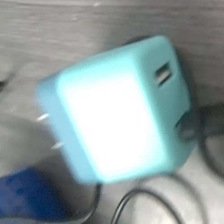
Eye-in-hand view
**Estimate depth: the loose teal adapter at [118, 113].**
0.100 metres.

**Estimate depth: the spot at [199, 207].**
0.123 metres.

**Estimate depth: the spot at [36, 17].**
0.167 metres.

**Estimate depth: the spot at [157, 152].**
0.096 metres.

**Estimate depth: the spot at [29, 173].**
0.176 metres.

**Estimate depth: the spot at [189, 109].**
0.104 metres.

